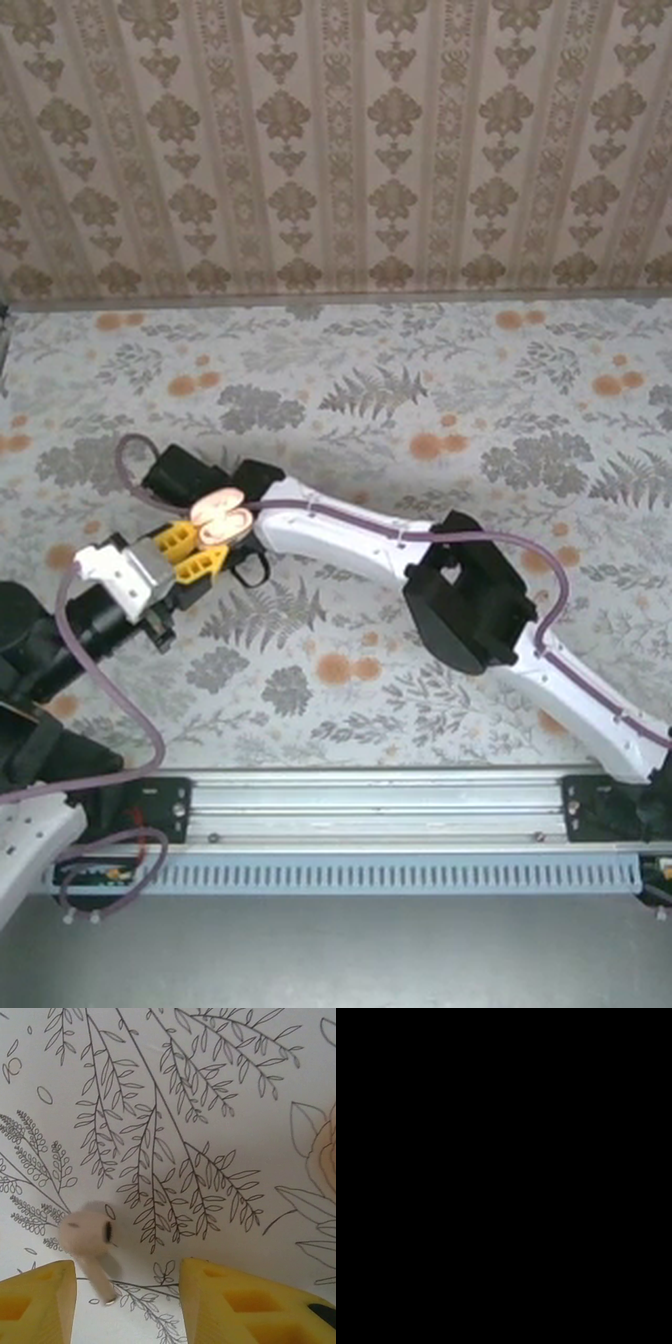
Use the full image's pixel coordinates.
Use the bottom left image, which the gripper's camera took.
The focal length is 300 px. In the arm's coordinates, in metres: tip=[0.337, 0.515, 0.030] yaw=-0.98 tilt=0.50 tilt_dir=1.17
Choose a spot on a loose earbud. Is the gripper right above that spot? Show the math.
Loose earbud: pixel (92, 1239)
Spot straight below the gripper: (136, 1261)
Gap right in the picture ≈ -0.013 m
Gap up in the picture ≈ 0.009 m
Picture right, in the arm's axes = (cos(yaw), sin(yaw)) = (cos(-0.98), sin(-0.98)) = (0.557, -0.830)
Picture up, in the arm's axes = (-sin(yaw), cos(yaw)) = (0.830, 0.557)
Move = gap right × picture right + gap up × picture up = -0.013 × (0.557, -0.830) + 0.009 × (0.830, 0.557) = (0.000, 0.016) m
Target = tip + move = (0.337, 0.515) + (0.000, 0.016) = (0.337, 0.531) m
Length of the move = √(0.000² + 0.016²) = 0.016 m
Lined up (within 0.02 m)? 0.016 < 0.02, so yes
